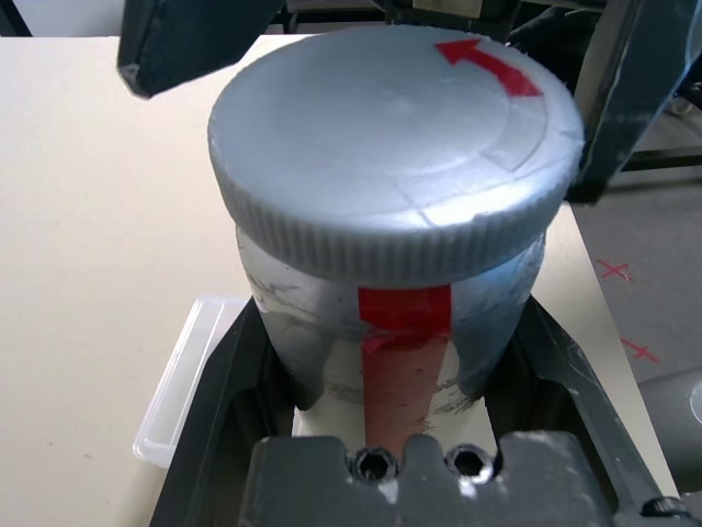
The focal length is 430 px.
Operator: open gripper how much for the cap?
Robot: 51 millimetres
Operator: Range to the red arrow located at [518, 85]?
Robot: 67 millimetres
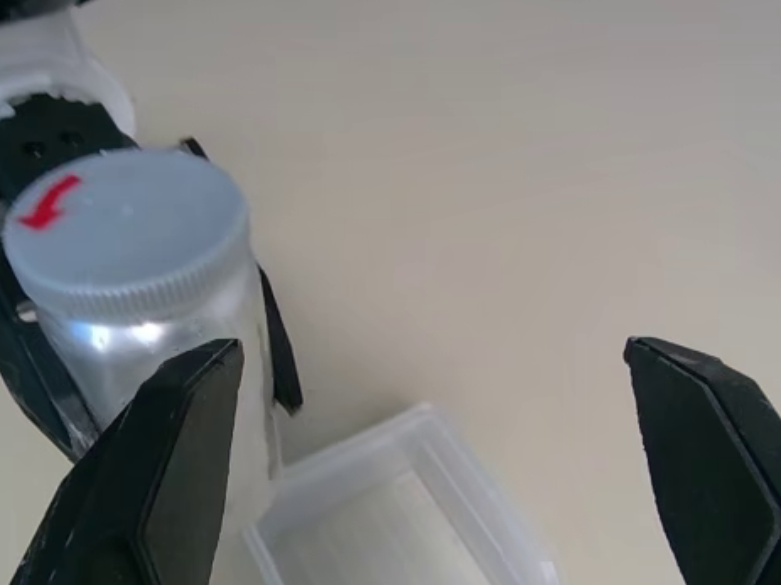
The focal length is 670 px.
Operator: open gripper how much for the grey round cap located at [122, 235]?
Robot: 48 millimetres
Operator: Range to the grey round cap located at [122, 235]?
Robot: 135 millimetres
